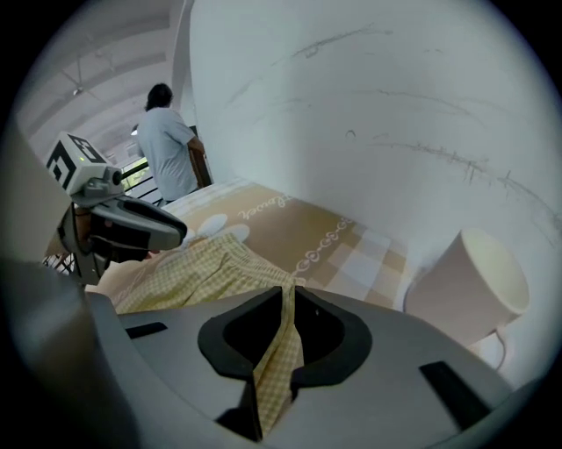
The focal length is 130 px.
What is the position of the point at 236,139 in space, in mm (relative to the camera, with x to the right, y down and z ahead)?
(-175, -290, 404)

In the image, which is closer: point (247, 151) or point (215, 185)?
point (247, 151)

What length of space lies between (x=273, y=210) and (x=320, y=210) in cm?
9.3

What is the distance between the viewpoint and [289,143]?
0.25m

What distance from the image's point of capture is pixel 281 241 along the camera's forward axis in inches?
7.70

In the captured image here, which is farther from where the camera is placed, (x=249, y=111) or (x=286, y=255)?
(x=249, y=111)

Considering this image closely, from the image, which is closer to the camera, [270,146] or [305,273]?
[305,273]

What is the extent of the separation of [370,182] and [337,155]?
2.55 inches

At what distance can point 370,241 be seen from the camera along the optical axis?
17.4 centimetres

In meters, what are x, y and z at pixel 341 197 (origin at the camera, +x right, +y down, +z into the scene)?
(0.093, -0.043, 0.216)

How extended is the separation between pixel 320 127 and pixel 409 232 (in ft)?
0.69

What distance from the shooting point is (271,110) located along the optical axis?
0.23 metres

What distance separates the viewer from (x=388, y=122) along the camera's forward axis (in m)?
0.11

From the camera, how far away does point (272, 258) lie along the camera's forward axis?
173mm

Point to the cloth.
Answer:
[201,267]

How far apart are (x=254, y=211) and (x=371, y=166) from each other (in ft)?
0.74

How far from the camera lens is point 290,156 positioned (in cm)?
26.1

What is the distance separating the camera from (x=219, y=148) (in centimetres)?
57.3
